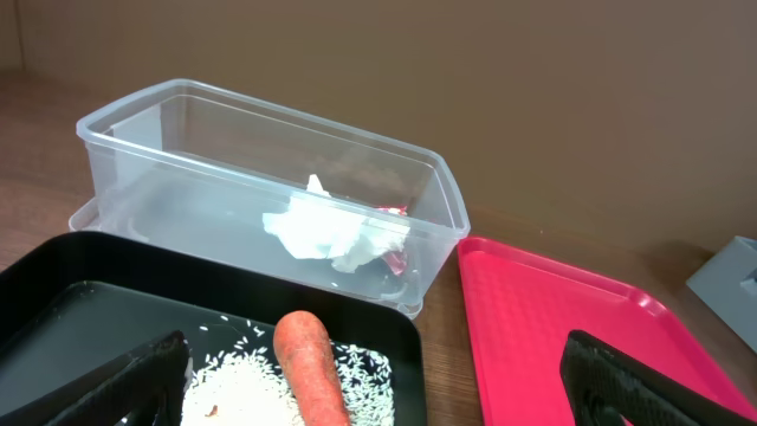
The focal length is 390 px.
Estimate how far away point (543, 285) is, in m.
0.48
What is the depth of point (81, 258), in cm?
27.6
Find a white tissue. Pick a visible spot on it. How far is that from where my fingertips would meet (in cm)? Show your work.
Where the fingertips would meet: at (375, 350), depth ≈ 9.5 cm
White tissue: at (322, 232), depth ≈ 32.3 cm
Forward = object depth − fingertip depth = 32.3 − 9.5 = 22.8 cm
Right of the fingertips ≈ -4.7 cm
Down from the fingertips ≈ -1.8 cm
Total distance = √(forward² + right² + down²) = √(22.8² + (-4.7)² + (-1.8)²) = 23.3 cm
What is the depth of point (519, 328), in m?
0.39
